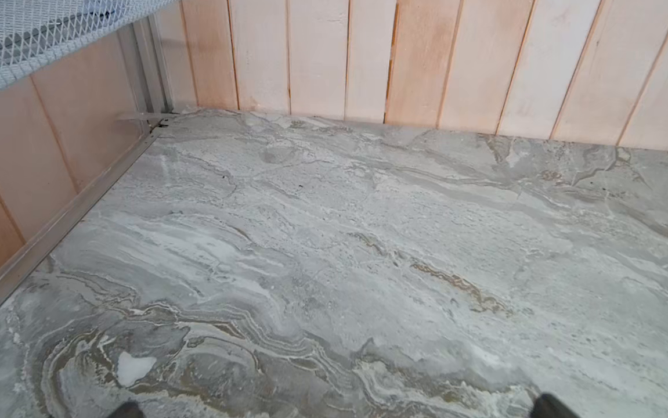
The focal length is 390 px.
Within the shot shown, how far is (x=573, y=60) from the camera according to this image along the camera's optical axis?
420 mm

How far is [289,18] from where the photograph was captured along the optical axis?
43.8 cm

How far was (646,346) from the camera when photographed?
9.58 inches

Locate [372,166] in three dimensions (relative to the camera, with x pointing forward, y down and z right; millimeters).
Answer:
(385, -40, 38)

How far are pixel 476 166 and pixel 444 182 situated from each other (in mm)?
47

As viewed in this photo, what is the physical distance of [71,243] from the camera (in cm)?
29.7

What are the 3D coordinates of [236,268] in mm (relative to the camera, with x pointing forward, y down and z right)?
(282, 39, -70)

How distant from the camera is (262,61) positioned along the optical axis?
46.8cm

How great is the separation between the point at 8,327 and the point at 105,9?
0.199 metres

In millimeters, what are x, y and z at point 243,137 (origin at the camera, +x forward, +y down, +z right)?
(418, -72, -97)

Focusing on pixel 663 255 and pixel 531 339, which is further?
pixel 663 255

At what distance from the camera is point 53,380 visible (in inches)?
8.62

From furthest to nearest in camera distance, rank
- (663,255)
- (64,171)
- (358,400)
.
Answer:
(64,171) → (663,255) → (358,400)

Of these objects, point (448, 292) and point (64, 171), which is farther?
point (64, 171)

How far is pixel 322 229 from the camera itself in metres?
0.314

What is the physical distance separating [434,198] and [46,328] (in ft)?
0.971

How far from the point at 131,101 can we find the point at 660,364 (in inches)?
21.53

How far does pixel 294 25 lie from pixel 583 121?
13.88 inches

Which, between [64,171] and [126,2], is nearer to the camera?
[126,2]

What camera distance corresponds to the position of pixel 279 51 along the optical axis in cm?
46.0

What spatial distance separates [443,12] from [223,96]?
281mm

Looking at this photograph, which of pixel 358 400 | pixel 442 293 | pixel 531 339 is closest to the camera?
pixel 358 400

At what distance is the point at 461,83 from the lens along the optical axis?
0.450m
